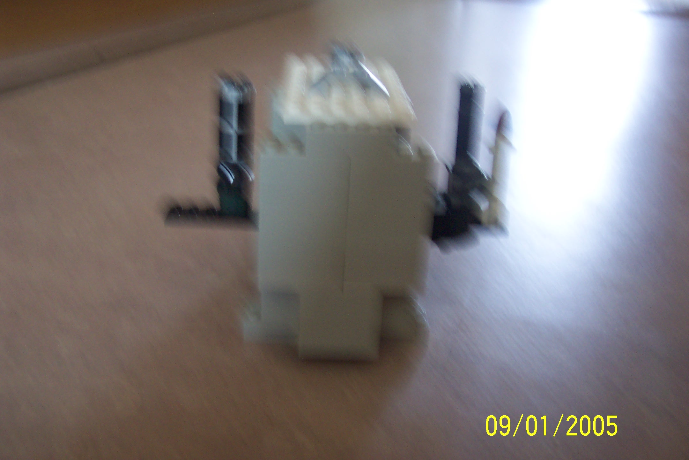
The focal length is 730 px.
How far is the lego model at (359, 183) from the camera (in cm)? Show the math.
Opposite edges: (166, 214), (505, 214)
Physical size: about 14.6 cm
Apparent size = 505 - 166 = 339 px
Distance from the camera = focal length * physical size / apparent size = 730 * 14.6 / 339 = 31.4 cm
